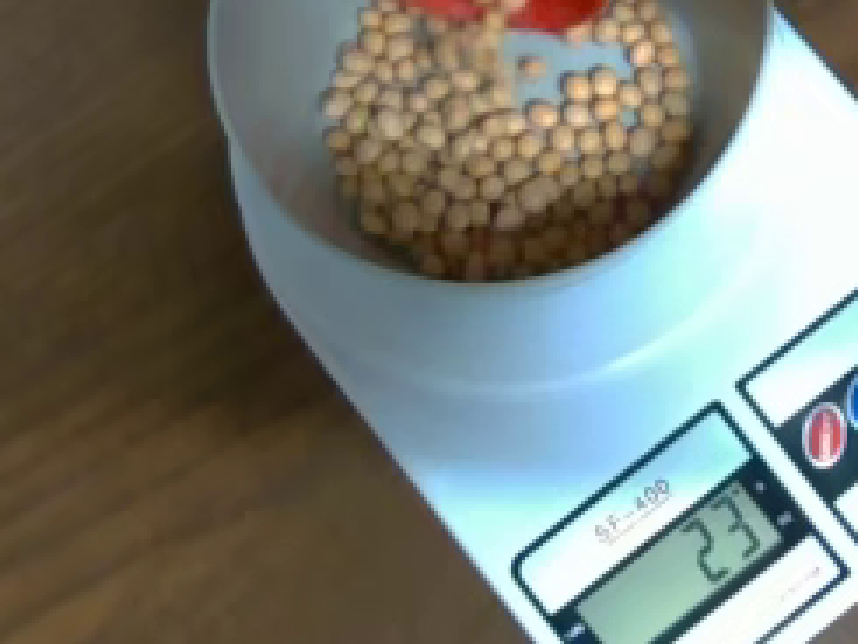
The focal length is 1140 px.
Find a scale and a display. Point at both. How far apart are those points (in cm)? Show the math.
Scale: at (695, 421), depth ≈ 28.7 cm
Display: at (695, 561), depth ≈ 28.5 cm
Difference in the image plane ≈ 3.5 cm
Depth difference = 28.7 - 28.5 = 0.2 cm
Distance = √(difference in the image plane² + depth difference²) = √(3.5² + 0.2²) = 3.5 cm
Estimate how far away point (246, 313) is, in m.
0.318
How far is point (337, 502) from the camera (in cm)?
30.9
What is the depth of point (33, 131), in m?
0.328
